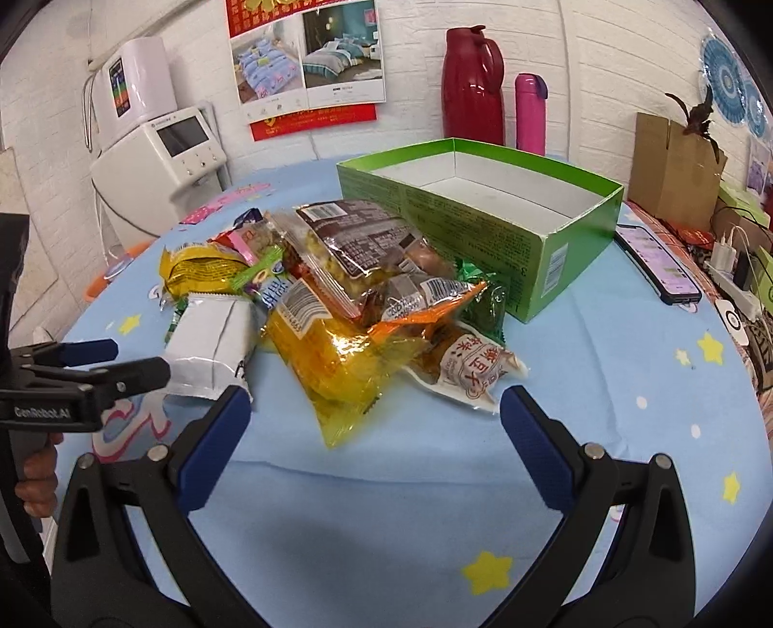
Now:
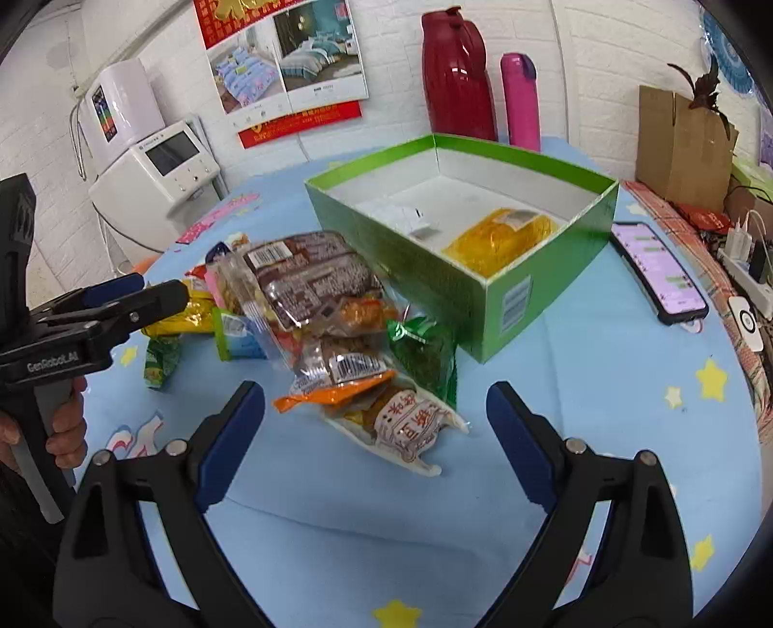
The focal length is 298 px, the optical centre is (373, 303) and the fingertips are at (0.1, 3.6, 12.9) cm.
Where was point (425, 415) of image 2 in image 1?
[494, 353]
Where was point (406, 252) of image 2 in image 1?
[458, 218]
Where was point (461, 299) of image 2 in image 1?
[516, 257]
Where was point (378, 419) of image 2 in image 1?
[446, 355]
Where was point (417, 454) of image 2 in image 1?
[485, 389]
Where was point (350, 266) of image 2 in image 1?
[404, 228]
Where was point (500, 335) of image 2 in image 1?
[542, 296]
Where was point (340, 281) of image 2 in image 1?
[398, 238]
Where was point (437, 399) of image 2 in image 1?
[497, 344]
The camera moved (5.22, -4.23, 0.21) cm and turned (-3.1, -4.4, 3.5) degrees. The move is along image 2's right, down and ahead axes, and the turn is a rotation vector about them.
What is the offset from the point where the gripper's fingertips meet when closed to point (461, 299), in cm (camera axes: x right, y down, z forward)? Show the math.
Match in image 1: (516, 257)
Lens distortion: too large to triangulate
Estimated depth ~ 16.2 cm
Right of the camera ~ 5.0 cm
Down from the camera ~ -0.2 cm
Offset = (right, down, depth) - fingertips = (5.0, -0.2, 16.2) - (0.1, 3.6, 12.9) = (4.9, -3.8, 3.3) cm
Would closing now pinch that exact spot? no
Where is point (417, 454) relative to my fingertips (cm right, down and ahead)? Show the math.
Match in image 1: (485, 389)
Lens distortion: too large to triangulate
Estimated depth ~ 13.6 cm
Right of the camera ~ 2.2 cm
Down from the camera ~ 7.7 cm
Offset = (right, down, depth) - fingertips = (2.2, 7.7, 13.6) - (0.1, 3.6, 12.9) = (2.1, 4.1, 0.7) cm
Would closing now pinch that exact spot? no
